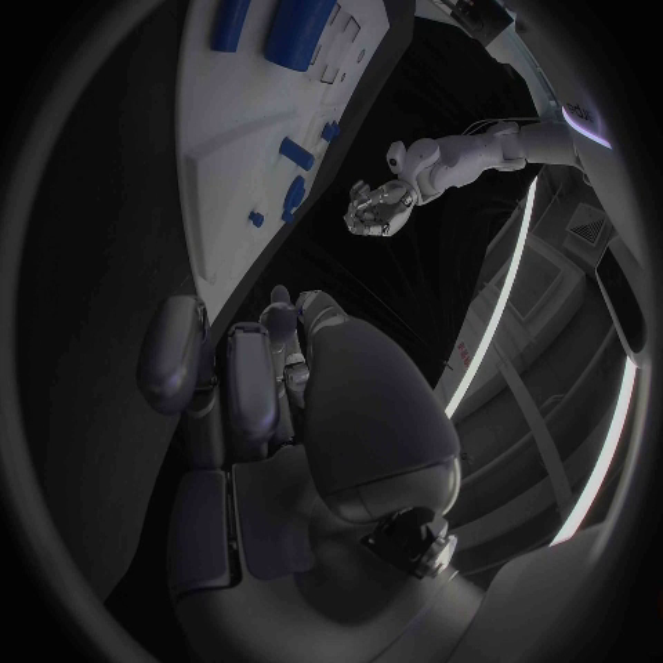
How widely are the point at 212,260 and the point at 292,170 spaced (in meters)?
0.182

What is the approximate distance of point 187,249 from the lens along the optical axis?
12.9cm

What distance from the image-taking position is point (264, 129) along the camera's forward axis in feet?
0.377

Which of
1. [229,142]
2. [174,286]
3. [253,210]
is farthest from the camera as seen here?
[253,210]

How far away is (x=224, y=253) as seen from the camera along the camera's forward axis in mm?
168

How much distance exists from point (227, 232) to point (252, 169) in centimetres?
5.3

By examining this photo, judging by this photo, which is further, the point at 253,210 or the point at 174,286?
the point at 253,210

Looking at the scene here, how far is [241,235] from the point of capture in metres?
0.195

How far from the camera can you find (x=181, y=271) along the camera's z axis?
0.136m

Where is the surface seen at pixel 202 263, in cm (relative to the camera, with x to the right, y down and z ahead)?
(-11.0, -4.8, 13.9)

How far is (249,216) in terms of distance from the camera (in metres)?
0.186

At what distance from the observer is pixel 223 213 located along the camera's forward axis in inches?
5.09

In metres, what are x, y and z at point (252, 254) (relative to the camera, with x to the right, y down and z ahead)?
(-0.126, -0.103, 0.291)

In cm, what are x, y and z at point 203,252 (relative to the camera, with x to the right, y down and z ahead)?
(-10.2, -5.2, 13.0)

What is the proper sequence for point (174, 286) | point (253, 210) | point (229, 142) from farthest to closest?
point (253, 210)
point (174, 286)
point (229, 142)

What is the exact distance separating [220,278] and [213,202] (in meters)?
0.118

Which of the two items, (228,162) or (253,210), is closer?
(228,162)

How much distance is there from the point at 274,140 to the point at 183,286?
143 millimetres

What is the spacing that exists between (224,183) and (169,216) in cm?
4.5

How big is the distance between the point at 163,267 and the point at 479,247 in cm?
164.9

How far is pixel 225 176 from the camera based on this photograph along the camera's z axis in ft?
0.349

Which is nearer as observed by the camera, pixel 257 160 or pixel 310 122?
pixel 257 160

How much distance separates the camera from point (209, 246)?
134mm
